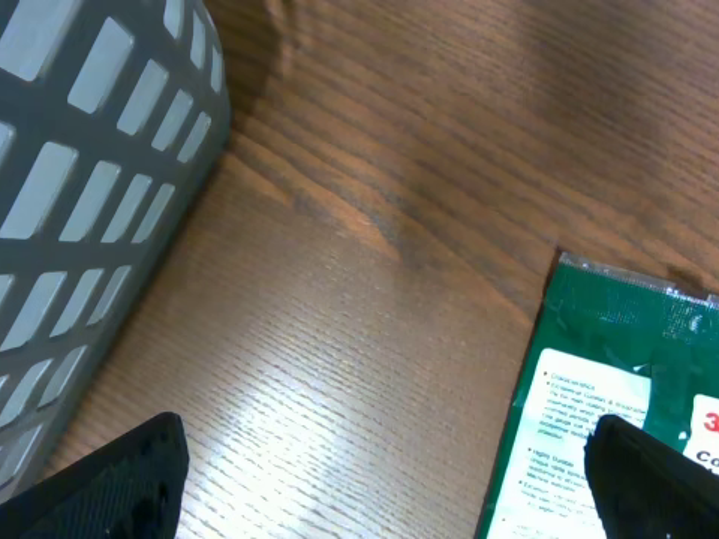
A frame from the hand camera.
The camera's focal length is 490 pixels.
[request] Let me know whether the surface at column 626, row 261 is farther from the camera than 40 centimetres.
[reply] no
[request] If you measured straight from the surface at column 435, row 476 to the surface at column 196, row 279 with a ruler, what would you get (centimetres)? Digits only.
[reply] 14.9
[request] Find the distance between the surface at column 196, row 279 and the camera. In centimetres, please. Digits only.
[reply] 24.2
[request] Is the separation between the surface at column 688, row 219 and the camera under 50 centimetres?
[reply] yes
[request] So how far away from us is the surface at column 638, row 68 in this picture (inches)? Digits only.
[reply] 8.8
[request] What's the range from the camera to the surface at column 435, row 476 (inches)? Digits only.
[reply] 9.0
